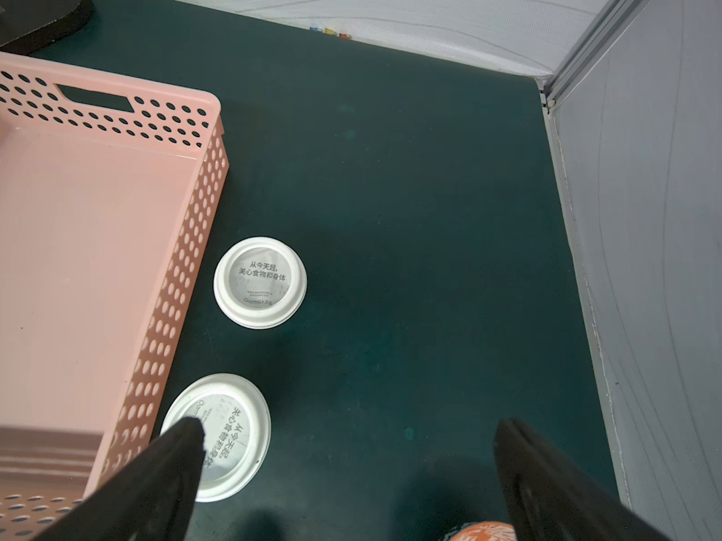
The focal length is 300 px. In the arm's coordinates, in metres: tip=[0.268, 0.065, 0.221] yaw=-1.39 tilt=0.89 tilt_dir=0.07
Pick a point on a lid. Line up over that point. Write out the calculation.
Lid: pixel (261, 280)
Where the gripper would land: (314, 419)
Offset right in the image ~ -0.052 m
Offset up in the image ~ 0.099 m
Image right, in the arm's axes = (cos(yaw), sin(yaw)) = (cos(-1.39), sin(-1.39)) = (0.180, -0.984)
Image up, in the arm's axes = (-sin(yaw), cos(yaw)) = (0.984, 0.180)
Move = offset right * image right + offset up * image up = -0.052 * (0.180, -0.984) + 0.099 * (0.984, 0.180) = (0.088, 0.069) m
Target = tip + move = (0.268, 0.065) + (0.088, 0.069) = (0.356, 0.134) m
Distance to move = sqrt(0.088**2 + 0.069**2) = 0.112 m
Lined up before the move (within 0.02 m)? 0.112 >= 0.02, so no
